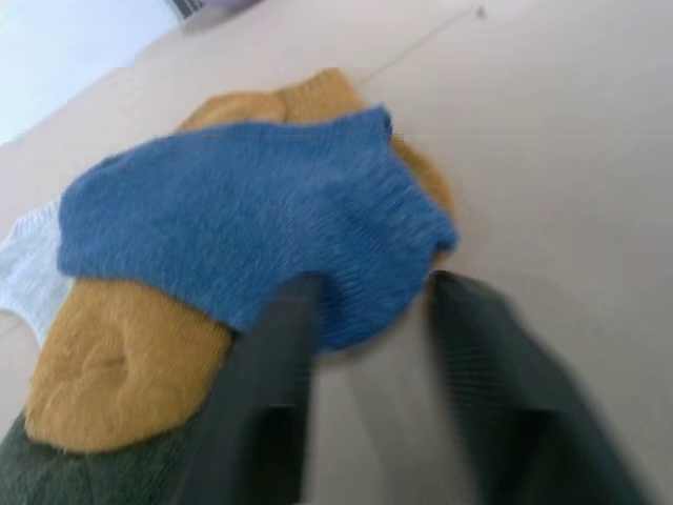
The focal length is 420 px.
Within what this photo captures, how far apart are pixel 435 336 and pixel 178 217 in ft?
0.297

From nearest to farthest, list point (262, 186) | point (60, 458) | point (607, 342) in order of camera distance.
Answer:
1. point (607, 342)
2. point (60, 458)
3. point (262, 186)

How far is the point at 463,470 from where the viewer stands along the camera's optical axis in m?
0.074

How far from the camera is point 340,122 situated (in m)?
0.148

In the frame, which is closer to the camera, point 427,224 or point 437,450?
point 437,450

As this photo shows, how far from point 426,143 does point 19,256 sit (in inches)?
7.95

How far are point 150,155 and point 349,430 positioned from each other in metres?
0.138

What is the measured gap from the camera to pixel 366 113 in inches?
5.82

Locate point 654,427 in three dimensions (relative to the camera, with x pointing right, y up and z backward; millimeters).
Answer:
(50, -28, -65)

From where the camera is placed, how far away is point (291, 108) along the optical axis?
0.652ft

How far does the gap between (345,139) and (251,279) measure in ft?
0.191

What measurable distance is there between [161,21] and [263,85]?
447mm

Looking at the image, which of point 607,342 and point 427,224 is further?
point 427,224

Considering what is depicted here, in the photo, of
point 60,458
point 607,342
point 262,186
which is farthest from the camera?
point 262,186

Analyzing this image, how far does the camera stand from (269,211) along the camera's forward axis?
124 mm

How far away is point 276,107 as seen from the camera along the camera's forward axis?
0.654 feet

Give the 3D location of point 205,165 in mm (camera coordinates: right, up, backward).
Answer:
(-48, 33, -152)

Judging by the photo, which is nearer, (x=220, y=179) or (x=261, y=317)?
(x=261, y=317)

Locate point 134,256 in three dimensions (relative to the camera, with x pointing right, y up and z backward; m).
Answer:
(-0.064, -0.001, -0.131)

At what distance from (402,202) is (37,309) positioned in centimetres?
14.8

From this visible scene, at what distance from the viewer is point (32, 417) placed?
4.10 inches

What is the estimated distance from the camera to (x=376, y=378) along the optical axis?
9.1 centimetres

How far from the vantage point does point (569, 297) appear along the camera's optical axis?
8.3 centimetres
